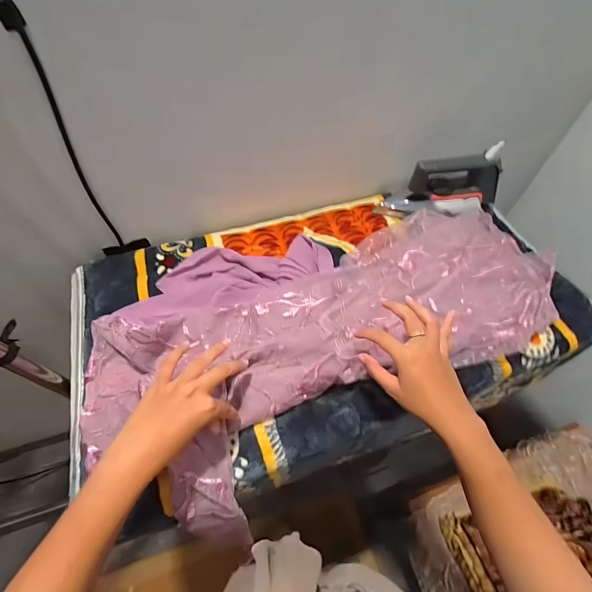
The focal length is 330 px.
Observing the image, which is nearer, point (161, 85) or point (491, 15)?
point (161, 85)

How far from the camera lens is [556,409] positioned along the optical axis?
0.948 meters

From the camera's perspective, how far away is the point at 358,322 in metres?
0.467

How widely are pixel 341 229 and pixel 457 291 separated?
23.6cm

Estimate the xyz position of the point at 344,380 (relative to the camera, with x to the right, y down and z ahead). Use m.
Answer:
(0.064, 0.111, 0.429)

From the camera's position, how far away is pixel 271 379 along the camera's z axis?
416 mm

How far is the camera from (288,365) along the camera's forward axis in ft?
1.397

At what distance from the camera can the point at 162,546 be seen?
44.61 inches

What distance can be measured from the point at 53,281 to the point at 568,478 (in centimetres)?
124.8

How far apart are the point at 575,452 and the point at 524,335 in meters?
0.638

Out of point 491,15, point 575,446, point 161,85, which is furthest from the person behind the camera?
point 575,446

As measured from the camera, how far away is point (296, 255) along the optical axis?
1.797ft

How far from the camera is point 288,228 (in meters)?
0.613

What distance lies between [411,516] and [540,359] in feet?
1.636

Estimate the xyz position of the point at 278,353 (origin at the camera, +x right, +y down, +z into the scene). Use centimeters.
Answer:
(-2.3, 7.4, 42.3)

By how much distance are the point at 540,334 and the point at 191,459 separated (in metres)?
0.534

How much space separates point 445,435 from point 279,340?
0.715 ft

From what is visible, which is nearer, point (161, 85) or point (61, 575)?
point (61, 575)

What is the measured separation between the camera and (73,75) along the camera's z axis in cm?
38.8

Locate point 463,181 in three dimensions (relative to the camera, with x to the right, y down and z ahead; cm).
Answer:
(33.3, -22.7, 64.7)

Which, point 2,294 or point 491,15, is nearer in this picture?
point 2,294

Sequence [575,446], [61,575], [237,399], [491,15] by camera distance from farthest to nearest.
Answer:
1. [575,446]
2. [491,15]
3. [237,399]
4. [61,575]

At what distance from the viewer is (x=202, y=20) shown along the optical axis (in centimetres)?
45.8
